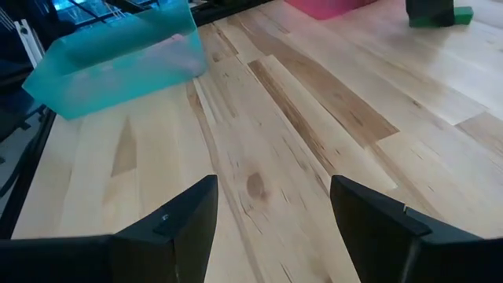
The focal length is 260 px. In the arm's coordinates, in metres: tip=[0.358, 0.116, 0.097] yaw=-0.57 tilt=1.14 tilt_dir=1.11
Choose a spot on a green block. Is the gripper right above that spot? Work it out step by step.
Green block: pixel (465, 20)
Where the gripper would land: (305, 268)
Error right in the picture ≈ 0.264 m
Error up in the picture ≈ 0.308 m
Picture right, in the arm's axes = (cos(yaw), sin(yaw)) = (cos(-0.57), sin(-0.57)) = (0.842, -0.540)
Picture up, in the arm's axes = (-sin(yaw), cos(yaw)) = (0.540, 0.842)
Move = error right × picture right + error up × picture up = 0.264 × (0.842, -0.540) + 0.308 × (0.540, 0.842) = (0.389, 0.117) m
Goal = tip + move = (0.358, 0.116) + (0.389, 0.117) = (0.747, 0.233) m
Distance to move = √(0.389² + 0.117²) = 0.406 m
Lined up (within 0.02 m)? 0.406 ≥ 0.02, so no
